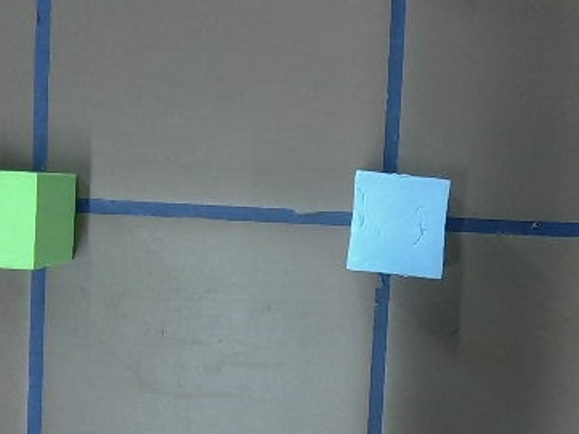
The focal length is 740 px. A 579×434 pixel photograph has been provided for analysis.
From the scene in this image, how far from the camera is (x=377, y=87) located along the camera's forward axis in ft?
1.659

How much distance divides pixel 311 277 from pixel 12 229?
0.638ft

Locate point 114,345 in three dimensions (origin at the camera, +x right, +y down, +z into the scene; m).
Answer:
(-0.122, 0.090, 0.531)

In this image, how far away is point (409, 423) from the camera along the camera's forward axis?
51.0cm

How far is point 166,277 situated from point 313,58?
183 millimetres

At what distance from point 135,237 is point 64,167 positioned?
0.225 feet

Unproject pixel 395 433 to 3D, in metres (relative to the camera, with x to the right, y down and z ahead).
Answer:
(0.074, 0.152, 0.511)

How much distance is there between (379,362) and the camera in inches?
20.13

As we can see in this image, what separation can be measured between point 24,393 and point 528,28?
1.418ft

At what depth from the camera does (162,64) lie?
20.51 inches

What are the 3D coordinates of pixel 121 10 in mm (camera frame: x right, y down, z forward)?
(-114, -140, 523)

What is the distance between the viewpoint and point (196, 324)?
524mm

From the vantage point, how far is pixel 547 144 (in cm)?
49.4

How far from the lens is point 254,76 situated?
0.515 meters

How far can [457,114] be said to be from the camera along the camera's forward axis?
50.0cm

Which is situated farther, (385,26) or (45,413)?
(45,413)

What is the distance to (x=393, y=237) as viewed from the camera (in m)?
0.455

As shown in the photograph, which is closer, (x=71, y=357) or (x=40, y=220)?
(x=40, y=220)

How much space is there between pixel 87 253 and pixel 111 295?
0.033 m

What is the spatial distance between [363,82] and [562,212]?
0.533 feet
